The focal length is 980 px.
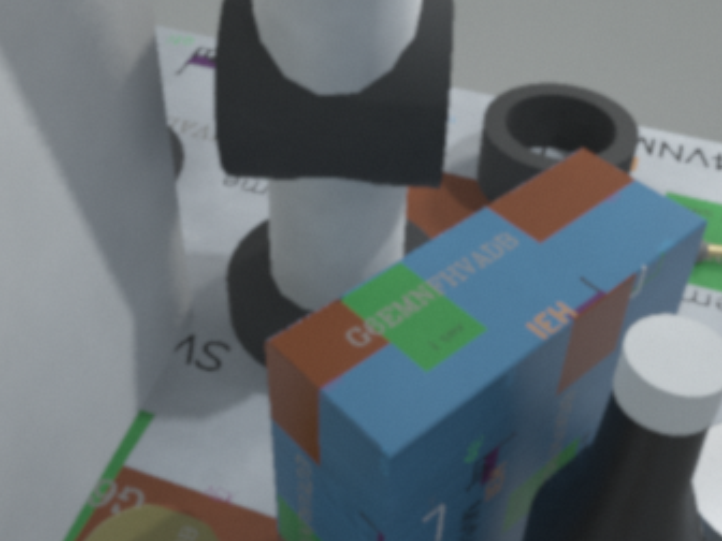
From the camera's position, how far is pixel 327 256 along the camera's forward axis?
20.67 inches

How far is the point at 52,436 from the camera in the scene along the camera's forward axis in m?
0.453

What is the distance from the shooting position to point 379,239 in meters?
0.527

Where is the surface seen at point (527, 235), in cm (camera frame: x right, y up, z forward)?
(6.0, 1.3, 35.6)

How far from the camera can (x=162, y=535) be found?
36.9 cm

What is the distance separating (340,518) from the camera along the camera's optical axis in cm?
33.7

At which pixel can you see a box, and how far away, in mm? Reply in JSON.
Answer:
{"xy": [452, 419], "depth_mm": 302}

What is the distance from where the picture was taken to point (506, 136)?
65.9 centimetres

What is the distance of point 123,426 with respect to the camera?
1.743 feet

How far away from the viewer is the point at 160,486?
20.20 inches
